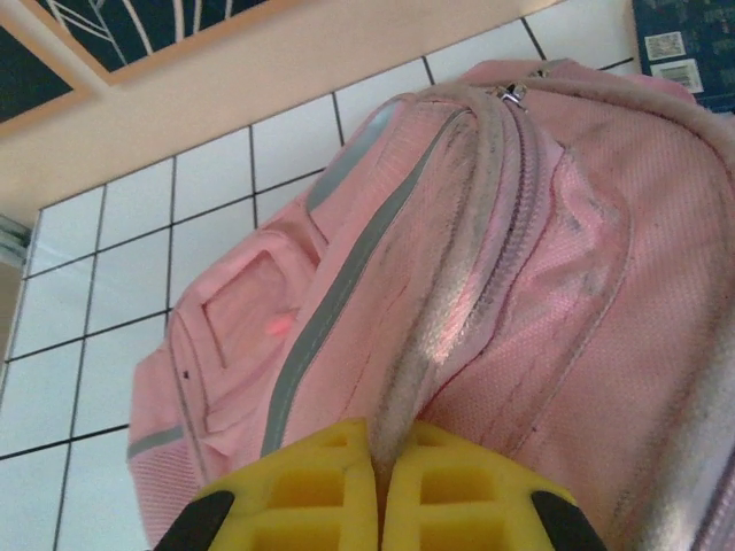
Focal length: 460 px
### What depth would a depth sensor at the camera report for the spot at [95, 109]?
About 45.7 cm from the camera.

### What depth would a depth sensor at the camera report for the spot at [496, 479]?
About 6.8 cm from the camera.

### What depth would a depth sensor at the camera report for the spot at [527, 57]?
About 41.6 cm from the camera.

